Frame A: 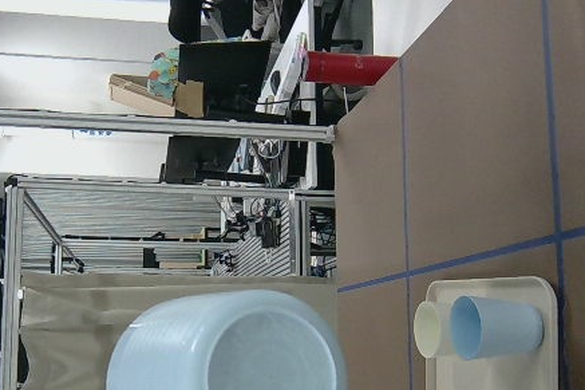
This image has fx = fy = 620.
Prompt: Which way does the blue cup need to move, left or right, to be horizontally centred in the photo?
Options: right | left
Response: left

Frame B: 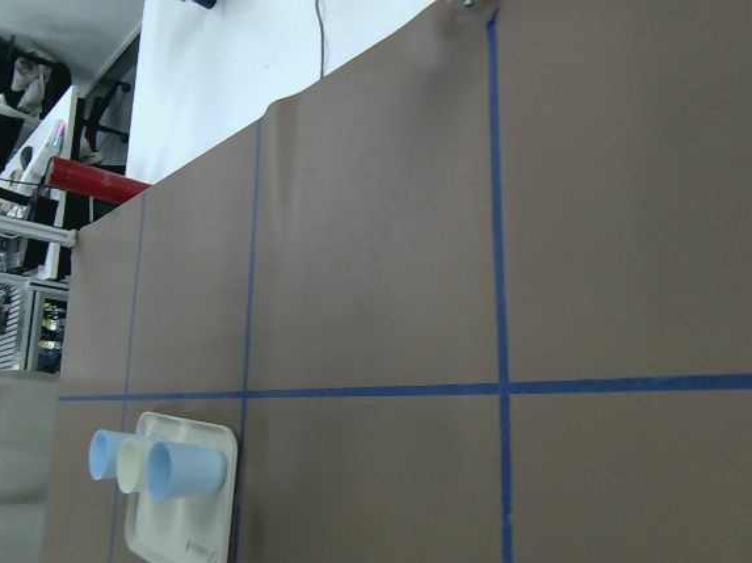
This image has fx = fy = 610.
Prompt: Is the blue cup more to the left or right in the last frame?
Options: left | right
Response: left

